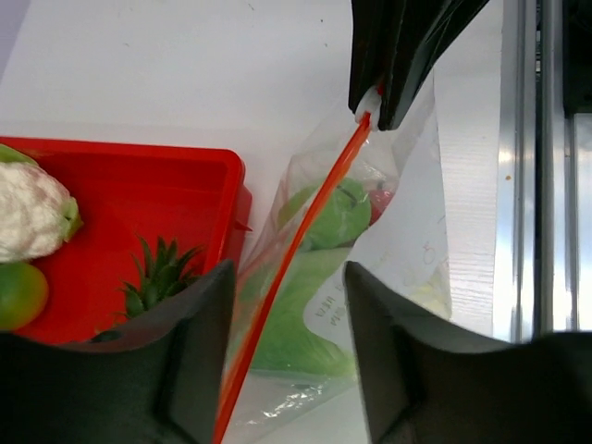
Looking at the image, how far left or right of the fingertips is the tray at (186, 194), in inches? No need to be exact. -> Probably 5 in left.
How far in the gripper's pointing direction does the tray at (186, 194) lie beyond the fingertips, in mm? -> The tray at (186, 194) is 212 mm ahead.
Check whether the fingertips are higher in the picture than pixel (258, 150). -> No.
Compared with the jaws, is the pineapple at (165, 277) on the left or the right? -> The answer is left.
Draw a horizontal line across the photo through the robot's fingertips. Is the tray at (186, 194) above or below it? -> The tray at (186, 194) appears above the robot's fingertips in the photo.
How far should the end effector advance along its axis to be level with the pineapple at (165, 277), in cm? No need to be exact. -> Roughly 9 cm ahead of the tips.
